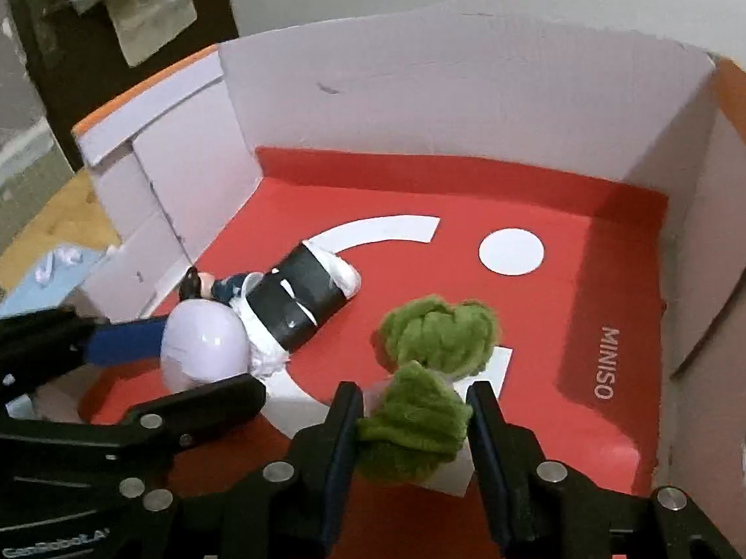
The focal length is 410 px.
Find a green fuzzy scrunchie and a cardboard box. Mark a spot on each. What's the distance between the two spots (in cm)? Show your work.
Green fuzzy scrunchie: at (452, 341), depth ≈ 14.4 cm
Cardboard box: at (708, 243), depth ≈ 13.4 cm
Offset in the image plane ≈ 11.4 cm
Depth offset = 14.4 - 13.4 = 1.0 cm
Distance = √(offset in the image plane² + depth offset²) = √(11.4² + 1.0²) = 11.4 cm
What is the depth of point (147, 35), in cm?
87.0
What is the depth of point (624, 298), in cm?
16.7
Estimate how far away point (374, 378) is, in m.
0.160
